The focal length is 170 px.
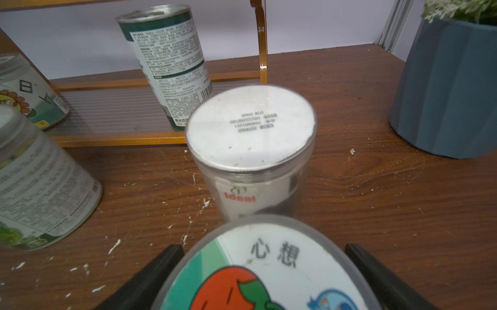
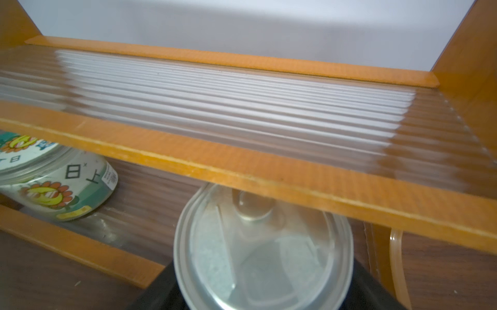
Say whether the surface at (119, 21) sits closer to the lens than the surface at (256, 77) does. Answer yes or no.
No.

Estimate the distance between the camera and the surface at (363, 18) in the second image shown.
11.0 inches.

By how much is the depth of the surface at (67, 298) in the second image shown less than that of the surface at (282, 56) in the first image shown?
11.6 inches.

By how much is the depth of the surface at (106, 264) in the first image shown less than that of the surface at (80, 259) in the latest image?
1.3 inches.

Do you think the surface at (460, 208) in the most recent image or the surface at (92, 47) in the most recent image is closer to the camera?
The surface at (460, 208) in the most recent image.

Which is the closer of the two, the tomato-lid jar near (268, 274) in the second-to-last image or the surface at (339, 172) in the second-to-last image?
The tomato-lid jar near (268, 274) in the second-to-last image.

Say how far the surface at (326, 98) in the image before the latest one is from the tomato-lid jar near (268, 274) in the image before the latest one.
12.6 inches.

